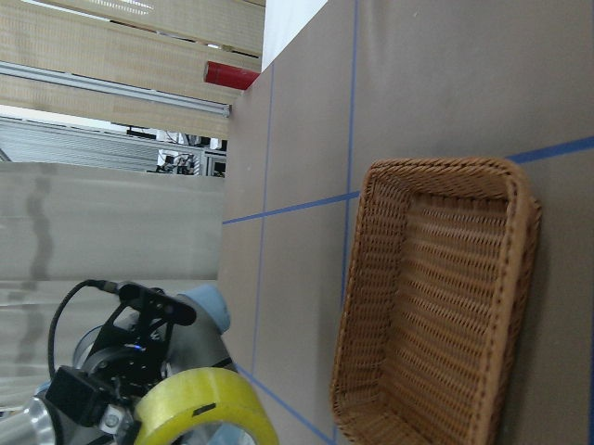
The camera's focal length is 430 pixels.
1. What distance separates the spot at pixel (419,242) from the camera in millimeters? Digits only.
525
2. What distance is the spot at pixel (97,115) from the camera at in millimeters? Digits only.
1741
3. How far is the spot at pixel (439,172) from where the picture was taken in millimeters? Digits only.
435
4. camera to the spot at pixel (39,90) distance pls
(in millimeters) Digits only.
1619
5. please estimate depth for the spot at pixel (447,181)
(in millimeters) Digits only.
444
6. Find the distance between the spot at pixel (458,256) and the camera. (in millimeters) Digits only.
464
7. Distance of the spot at pixel (189,359) from the lens in millimeters? Digits only.
496
